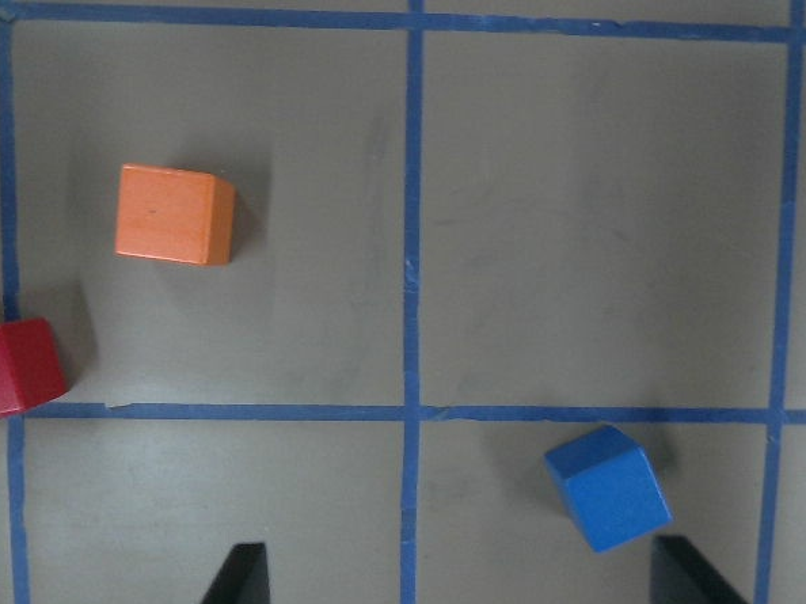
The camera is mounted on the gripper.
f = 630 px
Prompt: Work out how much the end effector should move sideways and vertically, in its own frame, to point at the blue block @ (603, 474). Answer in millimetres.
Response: Go 98 millimetres to the right and 48 millimetres down.

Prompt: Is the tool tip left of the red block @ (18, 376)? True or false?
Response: false

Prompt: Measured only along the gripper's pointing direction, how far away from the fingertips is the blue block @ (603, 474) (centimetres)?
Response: Roughly 19.4 centimetres ahead of the tips.

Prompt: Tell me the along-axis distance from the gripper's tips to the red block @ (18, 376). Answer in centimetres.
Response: 18.7 centimetres.

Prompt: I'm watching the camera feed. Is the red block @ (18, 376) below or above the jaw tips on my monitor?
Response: The red block @ (18, 376) appears above the jaw tips in the picture.

